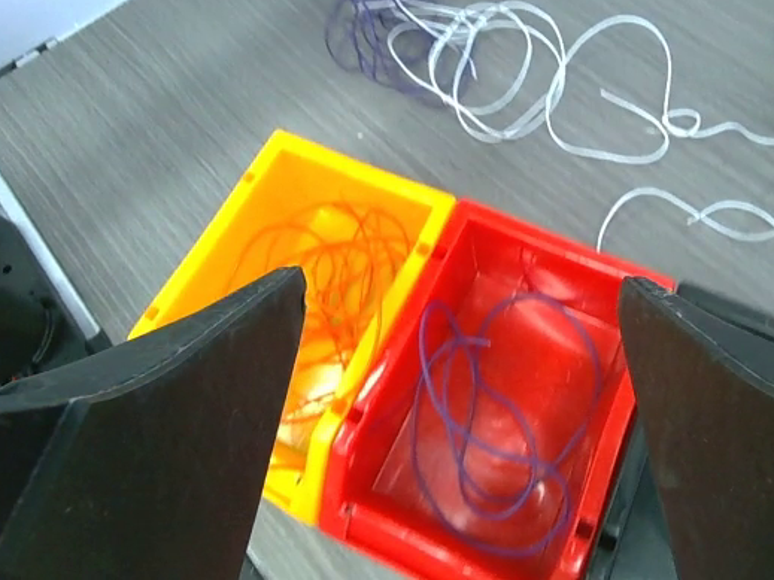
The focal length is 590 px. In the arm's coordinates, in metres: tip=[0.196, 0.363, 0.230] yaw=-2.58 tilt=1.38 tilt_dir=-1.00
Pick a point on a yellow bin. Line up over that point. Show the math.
Yellow bin: pixel (296, 176)
Spot straight below the gripper: (495, 429)
Gap right in the picture: about -0.115 m
Gap up in the picture: about 0.138 m
Picture right, in the arm's axes = (cos(yaw), sin(yaw)) = (cos(-2.58), sin(-2.58)) = (-0.846, -0.533)
Picture up, in the arm's axes = (-sin(yaw), cos(yaw)) = (0.533, -0.846)
Move = gap right * picture right + gap up * picture up = -0.115 * (-0.846, -0.533) + 0.138 * (0.533, -0.846) = (0.171, -0.055) m
Goal = tip + move = (0.196, 0.363) + (0.171, -0.055) = (0.367, 0.308) m
Length of the move = sqrt(0.171^2 + (-0.055)^2) = 0.180 m
Lined up before the move (within 0.02 m)? 0.180 >= 0.02, so no
